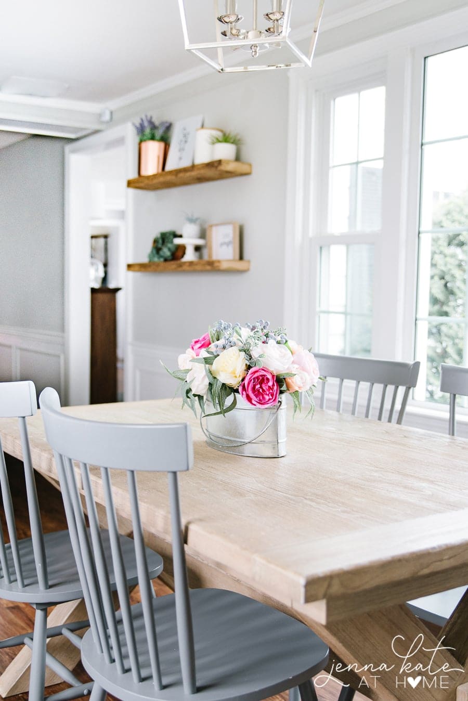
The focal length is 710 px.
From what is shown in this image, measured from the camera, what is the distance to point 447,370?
2225mm

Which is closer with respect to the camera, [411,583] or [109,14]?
[411,583]

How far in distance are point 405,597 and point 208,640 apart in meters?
0.45

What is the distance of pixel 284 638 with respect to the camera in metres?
1.42

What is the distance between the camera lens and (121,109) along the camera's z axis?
4879 mm

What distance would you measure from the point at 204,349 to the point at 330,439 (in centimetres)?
48

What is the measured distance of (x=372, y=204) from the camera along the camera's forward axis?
3.33 metres

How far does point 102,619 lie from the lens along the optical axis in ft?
4.32

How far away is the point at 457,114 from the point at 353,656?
7.66ft

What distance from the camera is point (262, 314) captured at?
3.85 m

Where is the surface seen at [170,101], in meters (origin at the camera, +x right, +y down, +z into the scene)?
(-0.39, -1.56, 4.43)

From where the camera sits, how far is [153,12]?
323cm

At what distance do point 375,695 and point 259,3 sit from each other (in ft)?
9.29

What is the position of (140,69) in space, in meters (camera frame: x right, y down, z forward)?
(-0.55, -1.64, 4.16)

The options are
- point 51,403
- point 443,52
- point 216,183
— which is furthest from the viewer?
point 216,183

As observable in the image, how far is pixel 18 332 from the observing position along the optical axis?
166 inches

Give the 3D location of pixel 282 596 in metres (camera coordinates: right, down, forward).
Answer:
(0.07, 0.35, 1.02)

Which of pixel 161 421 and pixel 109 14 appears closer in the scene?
pixel 161 421

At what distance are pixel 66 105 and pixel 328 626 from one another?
4.21 metres

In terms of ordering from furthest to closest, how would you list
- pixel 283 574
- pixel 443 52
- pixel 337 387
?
pixel 337 387 > pixel 443 52 > pixel 283 574

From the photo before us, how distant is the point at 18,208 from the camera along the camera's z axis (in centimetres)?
421

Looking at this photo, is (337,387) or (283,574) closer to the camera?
(283,574)

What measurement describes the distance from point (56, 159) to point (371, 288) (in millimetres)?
2168
